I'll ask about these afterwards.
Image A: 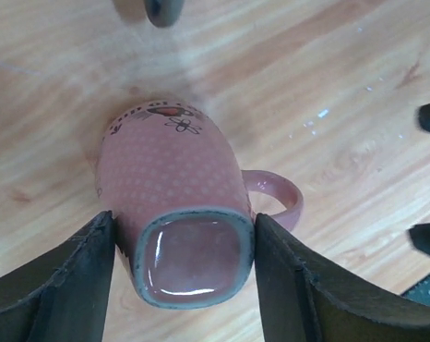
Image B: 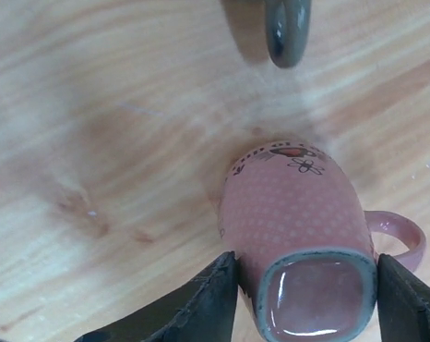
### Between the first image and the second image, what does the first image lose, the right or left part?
Left.

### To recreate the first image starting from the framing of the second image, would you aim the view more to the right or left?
Right.

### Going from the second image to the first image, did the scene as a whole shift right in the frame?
No.

